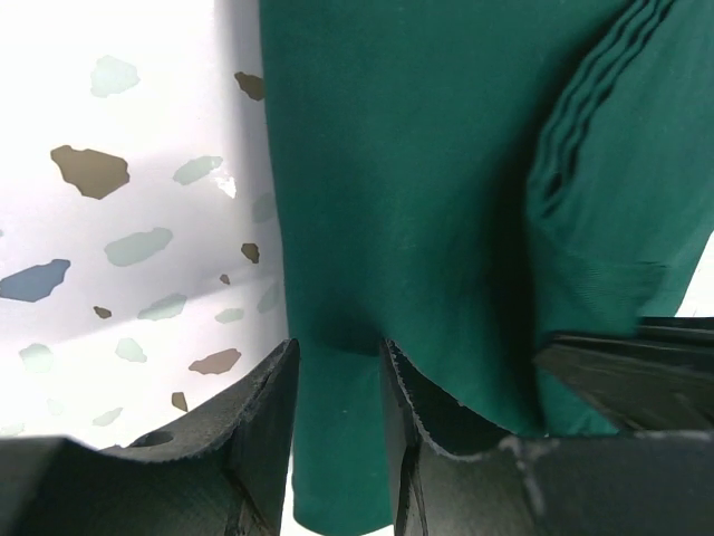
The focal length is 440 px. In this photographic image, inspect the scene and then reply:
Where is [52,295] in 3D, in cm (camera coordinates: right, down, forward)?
(-9.7, 0.7, 13.5)

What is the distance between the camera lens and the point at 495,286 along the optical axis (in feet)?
0.677

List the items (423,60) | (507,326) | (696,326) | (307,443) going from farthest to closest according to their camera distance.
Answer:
(507,326) → (307,443) → (423,60) → (696,326)

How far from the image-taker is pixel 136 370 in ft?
0.530

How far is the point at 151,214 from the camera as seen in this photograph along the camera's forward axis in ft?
0.460

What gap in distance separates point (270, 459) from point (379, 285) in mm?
84

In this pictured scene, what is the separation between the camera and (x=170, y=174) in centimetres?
13.8

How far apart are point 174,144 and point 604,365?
14.4 cm

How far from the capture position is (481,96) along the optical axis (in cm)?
15.9

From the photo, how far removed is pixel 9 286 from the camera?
0.417 ft

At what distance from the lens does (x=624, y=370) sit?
0.390ft

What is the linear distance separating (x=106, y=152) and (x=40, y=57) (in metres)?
0.027

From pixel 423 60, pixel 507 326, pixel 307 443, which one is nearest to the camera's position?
pixel 423 60

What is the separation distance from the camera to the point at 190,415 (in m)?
0.085

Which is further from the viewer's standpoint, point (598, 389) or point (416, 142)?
point (416, 142)

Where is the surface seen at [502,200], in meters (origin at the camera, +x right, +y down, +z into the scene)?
(0.060, -0.031, 0.188)

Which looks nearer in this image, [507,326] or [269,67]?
[269,67]

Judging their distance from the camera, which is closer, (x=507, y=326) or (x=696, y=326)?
(x=696, y=326)

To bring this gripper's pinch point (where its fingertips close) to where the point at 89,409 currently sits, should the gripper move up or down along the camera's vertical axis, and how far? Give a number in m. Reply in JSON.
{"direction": "down", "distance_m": 0.026}

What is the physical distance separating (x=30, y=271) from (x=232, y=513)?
0.109 m

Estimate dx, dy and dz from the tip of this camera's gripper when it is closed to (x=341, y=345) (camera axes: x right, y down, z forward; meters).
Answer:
(0.000, 0.004, 0.020)

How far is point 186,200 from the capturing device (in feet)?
0.474

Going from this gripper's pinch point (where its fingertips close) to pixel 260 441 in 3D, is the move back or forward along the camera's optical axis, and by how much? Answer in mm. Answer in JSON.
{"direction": "back", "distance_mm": 65}

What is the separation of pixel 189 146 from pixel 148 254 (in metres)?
0.038

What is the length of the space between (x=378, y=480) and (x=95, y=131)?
0.577ft

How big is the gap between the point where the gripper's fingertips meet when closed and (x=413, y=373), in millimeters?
45

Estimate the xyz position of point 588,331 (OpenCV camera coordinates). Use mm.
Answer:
(72, 19, 138)
